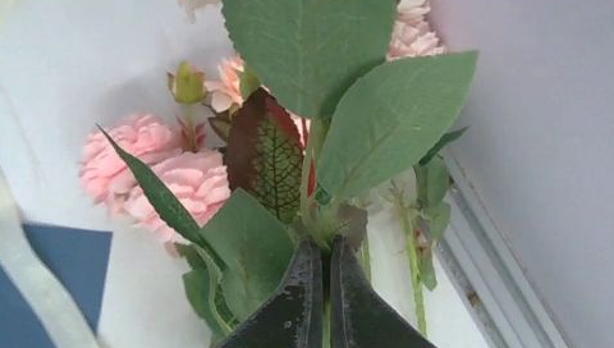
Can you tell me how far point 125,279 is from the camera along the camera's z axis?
391 millimetres

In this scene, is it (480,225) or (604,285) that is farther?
(480,225)

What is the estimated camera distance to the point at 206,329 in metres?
0.385

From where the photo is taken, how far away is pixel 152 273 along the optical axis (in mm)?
392

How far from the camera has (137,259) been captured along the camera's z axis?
1.293 ft

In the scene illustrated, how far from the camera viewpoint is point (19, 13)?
42.6 cm

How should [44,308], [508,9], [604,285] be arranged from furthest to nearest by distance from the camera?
[44,308]
[604,285]
[508,9]

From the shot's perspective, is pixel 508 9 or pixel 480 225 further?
pixel 480 225

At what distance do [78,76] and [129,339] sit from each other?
0.196m

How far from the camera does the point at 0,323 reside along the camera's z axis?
386 millimetres

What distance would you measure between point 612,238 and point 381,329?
249 millimetres

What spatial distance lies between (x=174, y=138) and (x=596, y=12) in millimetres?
278

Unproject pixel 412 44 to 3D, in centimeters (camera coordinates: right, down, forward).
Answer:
(5.9, -7.2, 30.5)

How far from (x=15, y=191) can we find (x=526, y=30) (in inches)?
13.86

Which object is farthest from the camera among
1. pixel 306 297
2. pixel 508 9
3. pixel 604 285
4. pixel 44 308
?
pixel 44 308

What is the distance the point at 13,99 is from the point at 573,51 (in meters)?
0.376

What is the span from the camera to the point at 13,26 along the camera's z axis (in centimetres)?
42.4

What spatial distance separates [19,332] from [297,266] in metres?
0.342

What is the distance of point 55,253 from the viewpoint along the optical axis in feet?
1.293

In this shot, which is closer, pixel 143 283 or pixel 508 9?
pixel 508 9

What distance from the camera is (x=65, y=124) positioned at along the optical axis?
0.411 meters

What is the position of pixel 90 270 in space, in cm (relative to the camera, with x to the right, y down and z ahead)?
(-15.2, 6.8, 39.2)

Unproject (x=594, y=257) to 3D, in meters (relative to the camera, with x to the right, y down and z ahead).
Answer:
(0.168, 0.049, 0.312)
